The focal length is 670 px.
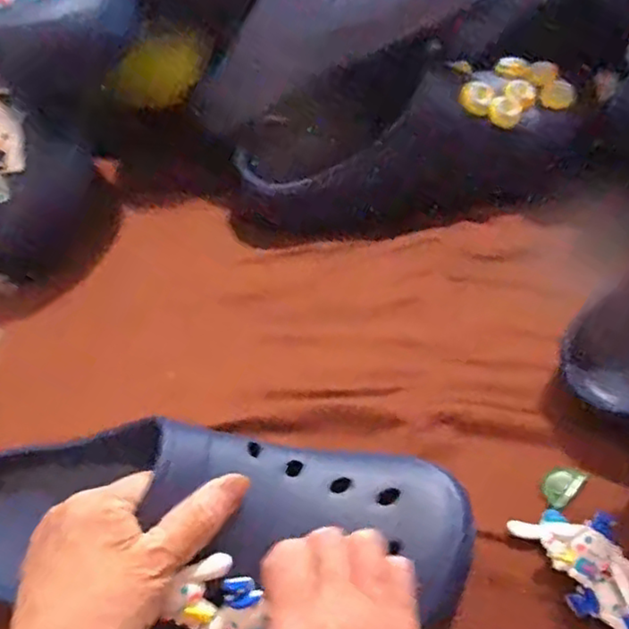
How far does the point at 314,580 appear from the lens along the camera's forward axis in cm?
28.1

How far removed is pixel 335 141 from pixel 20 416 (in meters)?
0.32

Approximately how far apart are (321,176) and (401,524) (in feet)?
0.98

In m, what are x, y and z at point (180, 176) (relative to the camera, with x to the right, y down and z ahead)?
(-0.104, -0.105, 0.550)

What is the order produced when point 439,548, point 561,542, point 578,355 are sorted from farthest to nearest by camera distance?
point 578,355 > point 561,542 > point 439,548

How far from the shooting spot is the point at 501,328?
0.53m

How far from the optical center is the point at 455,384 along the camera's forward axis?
447mm

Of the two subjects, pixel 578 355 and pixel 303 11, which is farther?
pixel 303 11

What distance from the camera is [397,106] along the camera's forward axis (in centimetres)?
52.3

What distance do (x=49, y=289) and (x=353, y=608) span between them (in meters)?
0.38

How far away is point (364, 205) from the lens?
54.3 centimetres

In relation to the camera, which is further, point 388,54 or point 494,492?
point 388,54

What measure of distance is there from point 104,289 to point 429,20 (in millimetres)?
310

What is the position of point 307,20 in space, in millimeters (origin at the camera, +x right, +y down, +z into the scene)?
(-4, -205, 512)

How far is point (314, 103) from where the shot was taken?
1.734ft

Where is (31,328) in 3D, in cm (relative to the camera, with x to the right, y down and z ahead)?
(-21.7, 1.2, 52.7)

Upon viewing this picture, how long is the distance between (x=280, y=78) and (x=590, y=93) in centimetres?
22.8

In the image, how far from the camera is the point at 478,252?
0.54 meters

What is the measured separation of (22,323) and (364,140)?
296 millimetres

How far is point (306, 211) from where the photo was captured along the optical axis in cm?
54.6

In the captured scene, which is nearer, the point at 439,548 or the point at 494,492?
the point at 439,548

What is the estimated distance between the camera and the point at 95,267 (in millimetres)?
544

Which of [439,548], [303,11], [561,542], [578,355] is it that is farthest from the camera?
[303,11]
